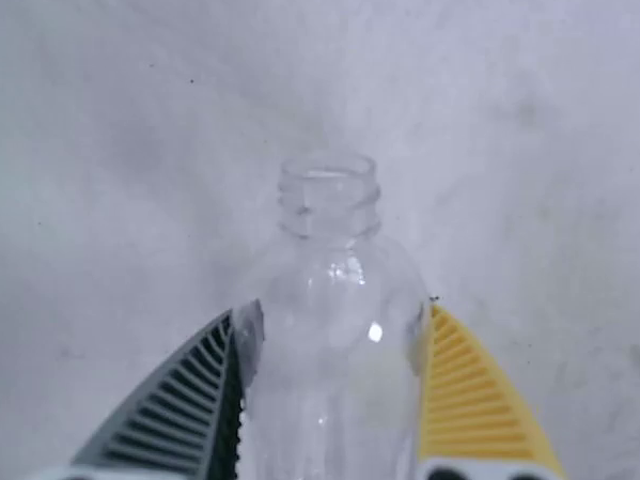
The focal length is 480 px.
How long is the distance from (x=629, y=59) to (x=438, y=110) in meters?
0.064

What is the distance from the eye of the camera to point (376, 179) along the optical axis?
0.517ft

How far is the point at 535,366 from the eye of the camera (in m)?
0.175

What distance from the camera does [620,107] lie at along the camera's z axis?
15.9 cm

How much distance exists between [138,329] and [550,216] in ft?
0.473

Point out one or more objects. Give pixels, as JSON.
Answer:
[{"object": "clear open-necked bottle", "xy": [327, 200]}]

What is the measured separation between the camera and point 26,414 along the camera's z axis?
0.542 feet

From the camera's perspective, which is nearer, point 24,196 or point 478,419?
point 478,419

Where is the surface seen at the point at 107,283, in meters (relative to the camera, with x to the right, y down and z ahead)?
(-0.070, 0.014, 0.158)

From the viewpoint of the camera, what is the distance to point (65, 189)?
151 millimetres

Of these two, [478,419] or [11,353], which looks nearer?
[478,419]

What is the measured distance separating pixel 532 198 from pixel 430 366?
7.4cm

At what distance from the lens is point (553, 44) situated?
15.4 cm

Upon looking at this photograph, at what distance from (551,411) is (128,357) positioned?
0.502 feet

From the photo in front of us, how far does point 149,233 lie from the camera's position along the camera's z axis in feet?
0.511

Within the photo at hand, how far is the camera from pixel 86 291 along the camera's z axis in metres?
0.158

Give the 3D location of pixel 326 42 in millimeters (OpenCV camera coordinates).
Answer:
(2, -61, 149)
